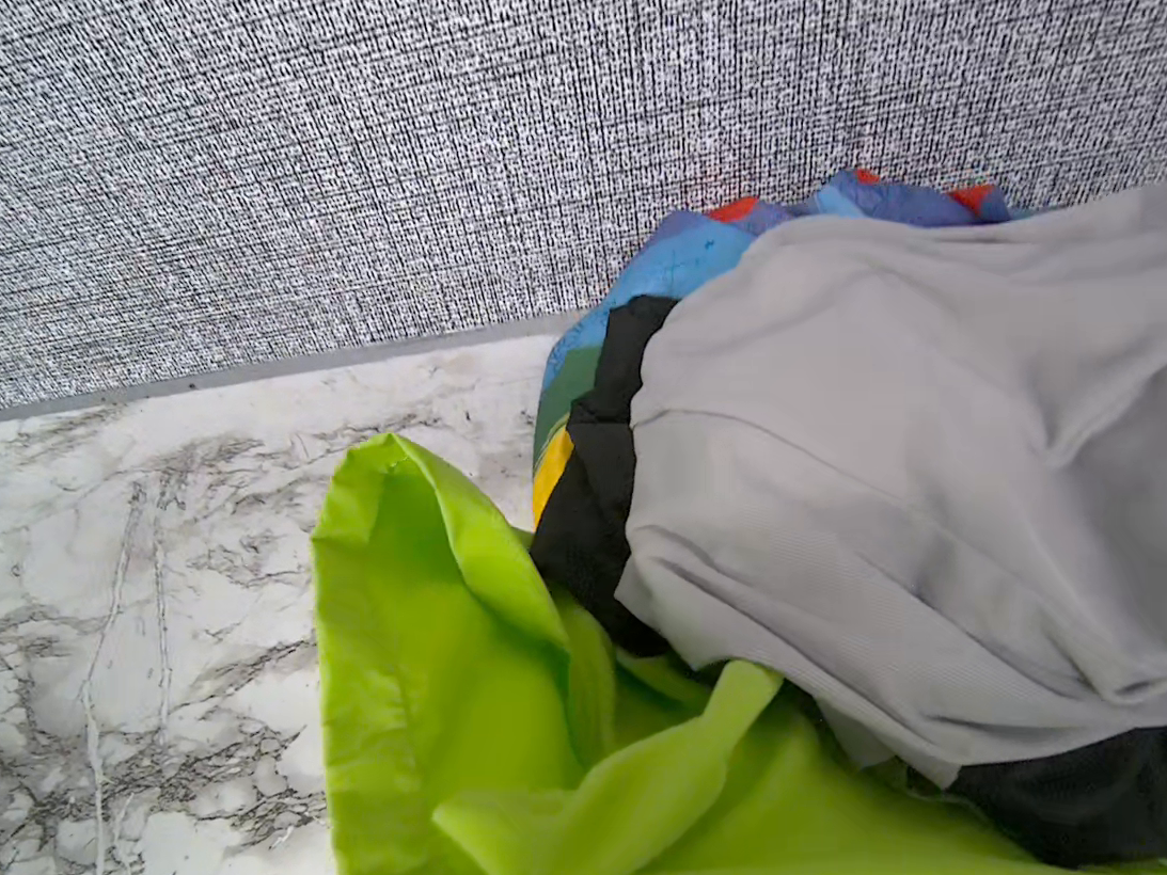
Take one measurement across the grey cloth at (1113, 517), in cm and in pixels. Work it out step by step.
True size ≈ 16.1 cm
Opposite edges: (1077, 206), (1138, 726)
Apparent size = √((1138 - 1077)² + (726 - 206)²) = 524 px
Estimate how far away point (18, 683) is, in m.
0.484
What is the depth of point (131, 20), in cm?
43.0
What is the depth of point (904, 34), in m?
0.417
